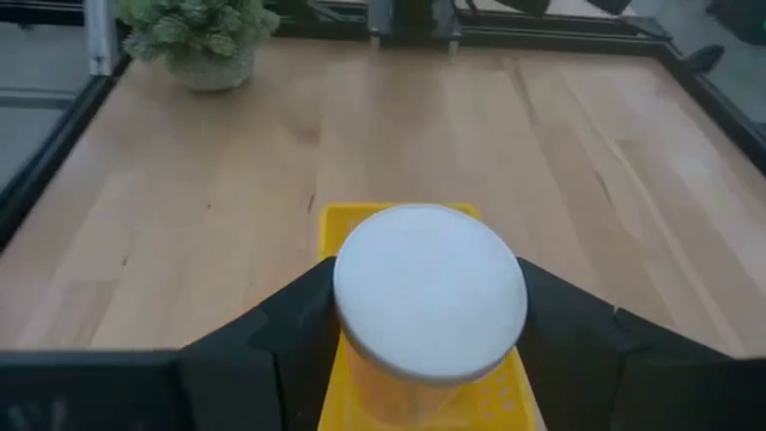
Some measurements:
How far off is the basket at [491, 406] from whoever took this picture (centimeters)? 19.8 cm from the camera.
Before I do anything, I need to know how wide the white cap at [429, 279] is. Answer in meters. It measures about 0.041 m.
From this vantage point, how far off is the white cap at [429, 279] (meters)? It's 0.081 m away.
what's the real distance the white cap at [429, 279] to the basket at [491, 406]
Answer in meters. Somewhere around 0.152 m.
